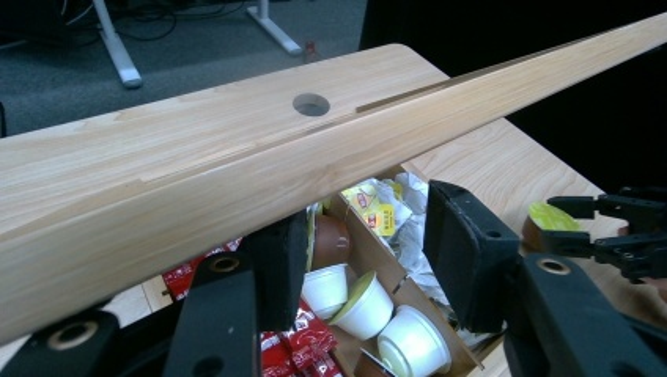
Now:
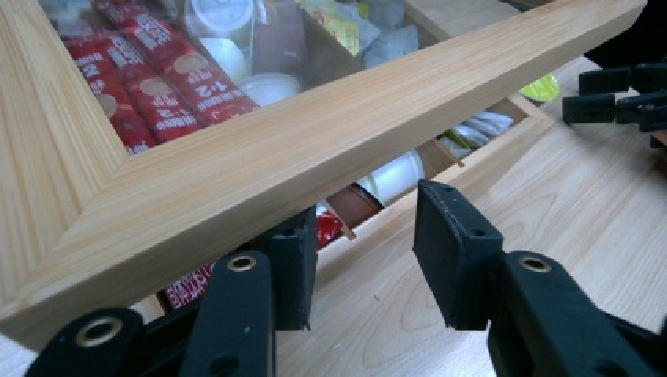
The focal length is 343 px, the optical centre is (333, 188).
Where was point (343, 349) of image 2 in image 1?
out of view
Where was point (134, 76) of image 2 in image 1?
hidden
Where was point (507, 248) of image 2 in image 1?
out of view
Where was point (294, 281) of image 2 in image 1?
on the gripper
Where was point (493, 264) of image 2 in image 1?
on the gripper
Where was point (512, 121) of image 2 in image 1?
hidden
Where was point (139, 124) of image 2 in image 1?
hidden
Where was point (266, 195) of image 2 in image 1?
out of view
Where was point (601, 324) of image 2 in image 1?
on the gripper
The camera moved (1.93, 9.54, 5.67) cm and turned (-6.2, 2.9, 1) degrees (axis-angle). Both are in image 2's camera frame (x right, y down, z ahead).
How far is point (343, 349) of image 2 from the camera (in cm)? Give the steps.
Match in image 1: out of view, so can't triangulate
Depth: about 17.9 cm
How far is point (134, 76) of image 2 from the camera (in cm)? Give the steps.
Match in image 1: hidden, so can't triangulate
Depth: about 16.1 cm
